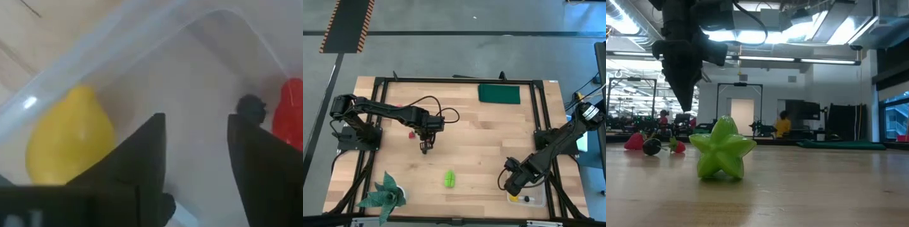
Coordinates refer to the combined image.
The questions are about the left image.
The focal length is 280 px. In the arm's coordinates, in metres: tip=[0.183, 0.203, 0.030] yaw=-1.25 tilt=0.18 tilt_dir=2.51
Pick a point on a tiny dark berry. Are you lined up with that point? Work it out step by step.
Tiny dark berry: at (250, 106)
Where the gripper would land: (209, 79)
Error right in the picture: about 0.023 m
Error up in the picture: about -0.014 m
Picture right, in the arm's axes = (cos(yaw), sin(yaw)) = (cos(-1.25), sin(-1.25)) = (0.315, -0.949)
Picture up, in the arm's axes = (-sin(yaw), cos(yaw)) = (0.949, 0.315)
Move = error right * picture right + error up * picture up = 0.023 * (0.315, -0.949) + (-0.014) * (0.949, 0.315) = (-0.006, -0.026) m
Goal = tip + move = (0.183, 0.203) + (-0.006, -0.026) = (0.177, 0.177) m
Length of the move = sqrt((-0.006)^2 + (-0.026)^2) = 0.027 m
Lined up (within 0.02 m)? 0.027 >= 0.02, so no
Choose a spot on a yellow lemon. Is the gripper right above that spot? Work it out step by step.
Yellow lemon: at (69, 145)
Where the gripper would land: (209, 79)
Error right in the picture: about -0.062 m
Error up in the picture: about -0.022 m
Picture right, in the arm's axes = (cos(yaw), sin(yaw)) = (cos(-1.25), sin(-1.25)) = (0.315, -0.949)
Picture up, in the arm's axes = (-sin(yaw), cos(yaw)) = (0.949, 0.315)
Move = error right * picture right + error up * picture up = -0.062 * (0.315, -0.949) + (-0.022) * (0.949, 0.315) = (-0.040, 0.052) m
Goal = tip + move = (0.183, 0.203) + (-0.040, 0.052) = (0.143, 0.255) m
Length of the move = sqrt((-0.040)^2 + 0.052^2) = 0.066 m
Lined up (within 0.02 m)? 0.066 >= 0.02, so no
